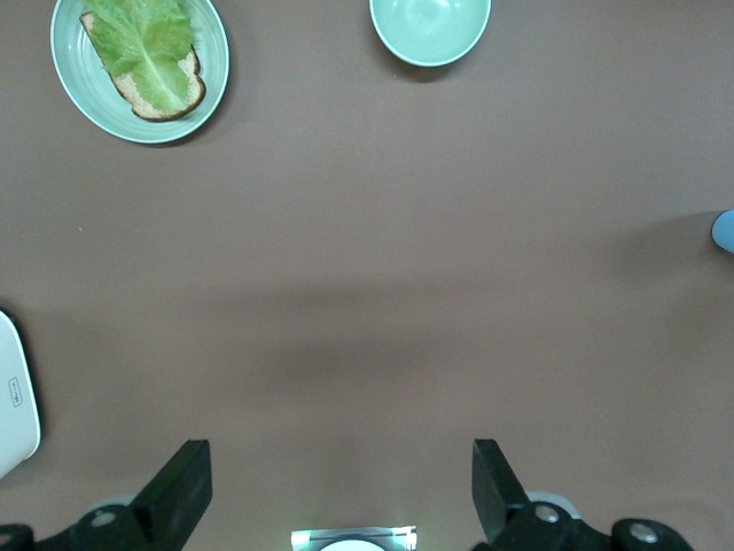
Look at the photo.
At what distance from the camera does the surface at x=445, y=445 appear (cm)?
It's roughly 66.7 centimetres from the lens.
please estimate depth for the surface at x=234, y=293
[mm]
Close to 600 millimetres.
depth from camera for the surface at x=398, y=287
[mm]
I'd estimate 609 millimetres.
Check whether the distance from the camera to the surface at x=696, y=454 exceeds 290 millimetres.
Yes.
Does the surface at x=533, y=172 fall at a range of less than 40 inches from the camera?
Yes.
